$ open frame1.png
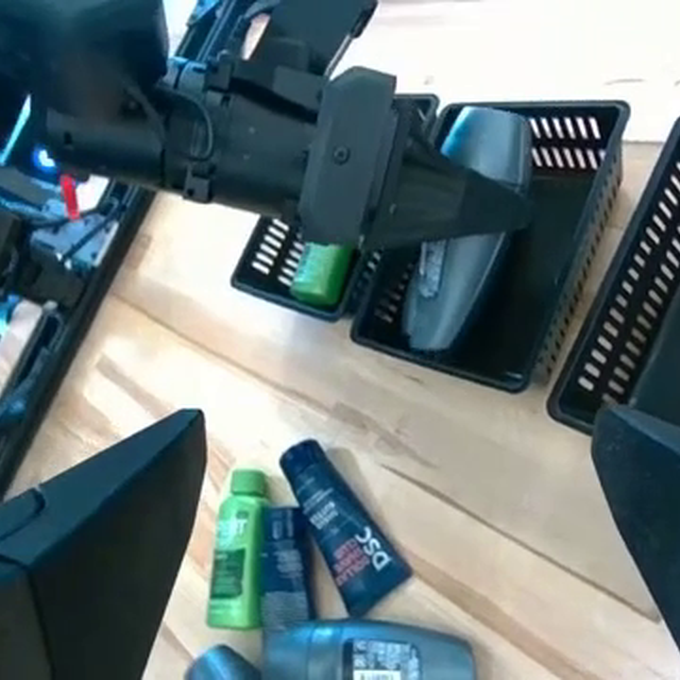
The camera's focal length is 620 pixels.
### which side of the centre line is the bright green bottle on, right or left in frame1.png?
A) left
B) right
A

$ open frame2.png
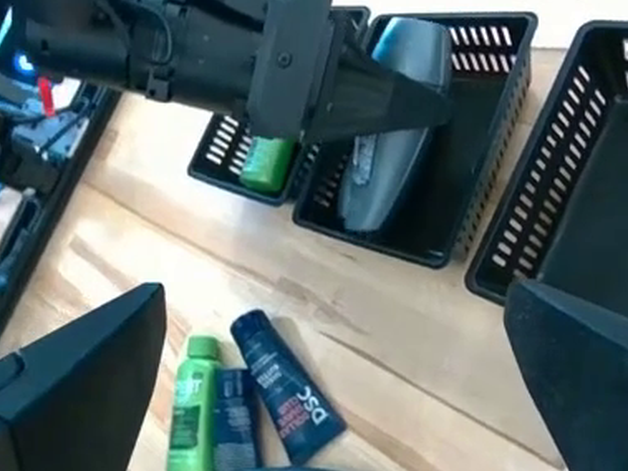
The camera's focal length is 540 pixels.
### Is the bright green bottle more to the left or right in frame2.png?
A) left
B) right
A

